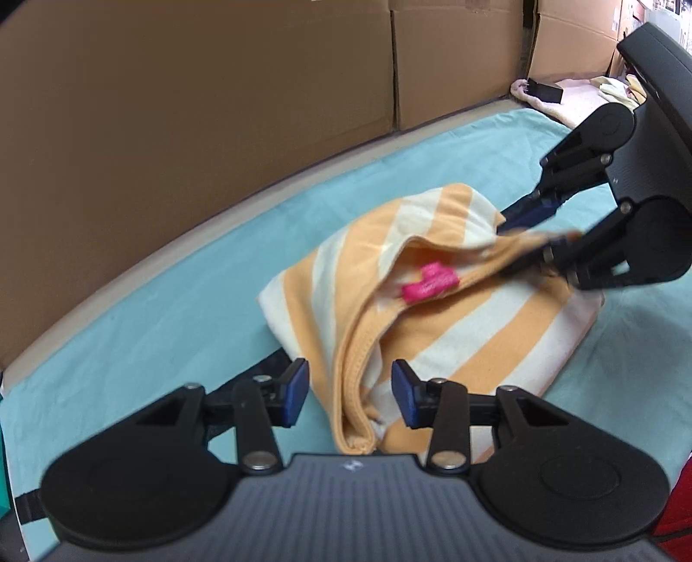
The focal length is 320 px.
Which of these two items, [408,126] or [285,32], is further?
[408,126]

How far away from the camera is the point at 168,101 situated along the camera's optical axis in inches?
8.79

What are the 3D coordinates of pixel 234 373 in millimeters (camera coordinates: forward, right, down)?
(220, -90, 63)

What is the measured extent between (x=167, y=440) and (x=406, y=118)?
0.45 metres

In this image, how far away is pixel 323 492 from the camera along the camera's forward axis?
2.04 inches

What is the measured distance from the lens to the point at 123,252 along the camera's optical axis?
293 mm

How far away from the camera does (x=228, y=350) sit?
233mm

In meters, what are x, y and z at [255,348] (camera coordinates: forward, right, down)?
(0.231, -0.076, 0.045)

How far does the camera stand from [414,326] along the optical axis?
0.20 meters

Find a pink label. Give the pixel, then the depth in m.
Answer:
[427, 283], 0.187 m

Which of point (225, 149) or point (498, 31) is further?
point (498, 31)

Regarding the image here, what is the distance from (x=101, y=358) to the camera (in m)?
0.23

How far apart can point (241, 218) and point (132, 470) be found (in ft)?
1.03

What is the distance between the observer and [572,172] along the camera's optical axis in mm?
158

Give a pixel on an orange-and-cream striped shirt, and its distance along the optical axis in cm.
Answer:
(454, 311), 20.4 cm

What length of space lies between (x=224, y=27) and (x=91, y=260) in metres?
0.28

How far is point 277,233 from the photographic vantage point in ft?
1.00

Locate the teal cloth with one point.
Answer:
[151, 311]

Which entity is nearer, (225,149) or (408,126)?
(225,149)

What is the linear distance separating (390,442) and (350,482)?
0.12 meters
